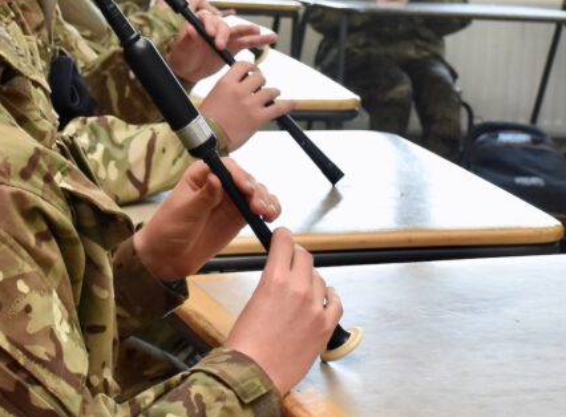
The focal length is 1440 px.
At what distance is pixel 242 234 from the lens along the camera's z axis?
5.20 ft

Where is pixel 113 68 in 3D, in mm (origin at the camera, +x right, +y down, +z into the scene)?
(-263, -219, 2255)

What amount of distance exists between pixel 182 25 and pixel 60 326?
1540 mm

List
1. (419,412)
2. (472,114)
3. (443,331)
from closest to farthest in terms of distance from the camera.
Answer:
(419,412)
(443,331)
(472,114)

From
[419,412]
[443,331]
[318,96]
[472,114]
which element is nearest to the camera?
[419,412]

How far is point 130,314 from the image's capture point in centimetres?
130

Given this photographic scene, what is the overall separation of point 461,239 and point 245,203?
1.49 ft

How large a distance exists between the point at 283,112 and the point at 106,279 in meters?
0.88

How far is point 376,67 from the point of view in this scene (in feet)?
16.3

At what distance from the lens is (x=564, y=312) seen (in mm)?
1310

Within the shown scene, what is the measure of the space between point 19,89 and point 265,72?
1.93m

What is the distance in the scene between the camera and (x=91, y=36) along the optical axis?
265 cm

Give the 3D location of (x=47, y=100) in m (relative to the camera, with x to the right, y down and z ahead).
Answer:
(-0.17, -0.08, 1.05)

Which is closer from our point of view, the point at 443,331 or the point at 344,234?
the point at 443,331

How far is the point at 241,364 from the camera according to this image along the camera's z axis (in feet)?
3.35

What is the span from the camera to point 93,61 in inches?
92.0

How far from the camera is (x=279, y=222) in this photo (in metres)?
1.64

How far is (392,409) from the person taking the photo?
1.04m

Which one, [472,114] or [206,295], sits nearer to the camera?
[206,295]

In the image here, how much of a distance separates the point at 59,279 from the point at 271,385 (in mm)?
210

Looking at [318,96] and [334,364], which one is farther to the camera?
[318,96]

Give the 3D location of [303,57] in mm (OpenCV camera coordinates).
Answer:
(78, -574, 5476)

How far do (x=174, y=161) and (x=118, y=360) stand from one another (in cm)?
34
